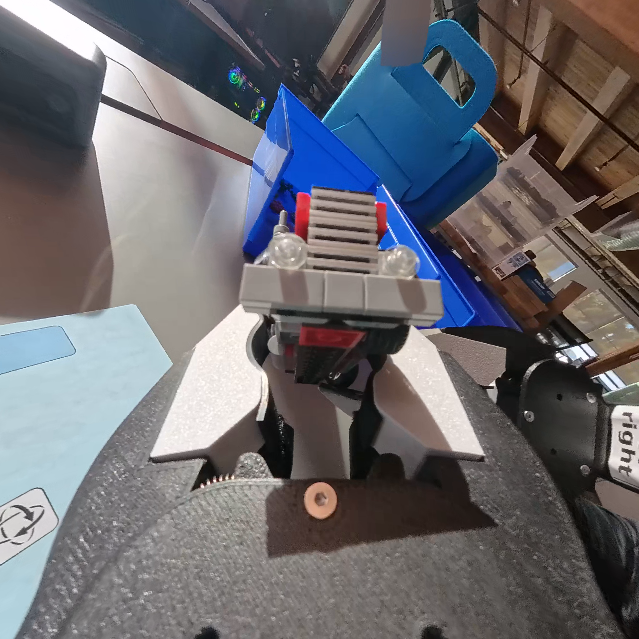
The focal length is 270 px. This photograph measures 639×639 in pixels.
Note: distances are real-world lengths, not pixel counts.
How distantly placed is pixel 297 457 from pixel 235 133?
491 millimetres

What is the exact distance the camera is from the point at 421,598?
40 millimetres

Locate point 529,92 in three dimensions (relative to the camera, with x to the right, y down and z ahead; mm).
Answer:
(3756, -4078, 4806)

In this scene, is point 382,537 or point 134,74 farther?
point 134,74

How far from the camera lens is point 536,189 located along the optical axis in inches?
54.05

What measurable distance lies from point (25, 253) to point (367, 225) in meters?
0.18

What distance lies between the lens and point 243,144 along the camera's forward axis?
43.4 cm

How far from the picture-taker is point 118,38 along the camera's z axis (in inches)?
64.76

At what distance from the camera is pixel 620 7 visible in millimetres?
2351

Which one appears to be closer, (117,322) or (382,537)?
(382,537)

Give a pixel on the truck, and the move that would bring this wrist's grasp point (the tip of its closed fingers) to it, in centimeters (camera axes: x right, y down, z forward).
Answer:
[343, 230], offset (0.5, -0.5, -8.9)

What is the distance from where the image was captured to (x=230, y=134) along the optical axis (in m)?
0.43

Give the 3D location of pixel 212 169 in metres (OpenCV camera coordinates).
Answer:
(-0.127, -0.179, 0.319)

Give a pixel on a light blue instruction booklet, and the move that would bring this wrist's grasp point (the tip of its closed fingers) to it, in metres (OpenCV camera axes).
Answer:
(62, 397), offset (-0.109, 0.049, -0.039)

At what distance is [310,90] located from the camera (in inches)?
120.83

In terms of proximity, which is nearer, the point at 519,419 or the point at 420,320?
the point at 420,320

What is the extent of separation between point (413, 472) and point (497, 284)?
63.93 inches

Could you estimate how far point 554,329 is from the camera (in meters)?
1.93

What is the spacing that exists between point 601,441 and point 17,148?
15.22 inches

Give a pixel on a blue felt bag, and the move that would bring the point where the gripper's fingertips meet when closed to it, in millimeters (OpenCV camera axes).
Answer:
(415, 104), offset (172, -371, 330)
